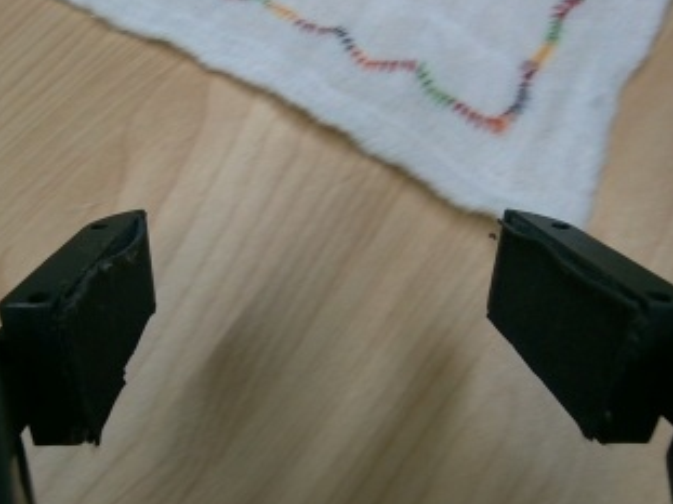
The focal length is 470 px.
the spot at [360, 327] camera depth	5 inches.
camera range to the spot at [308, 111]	6 inches.
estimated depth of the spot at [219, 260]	5 inches.
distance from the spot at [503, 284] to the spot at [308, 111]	3 inches.
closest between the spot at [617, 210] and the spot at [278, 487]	The spot at [278, 487].
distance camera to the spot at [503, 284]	3 inches.
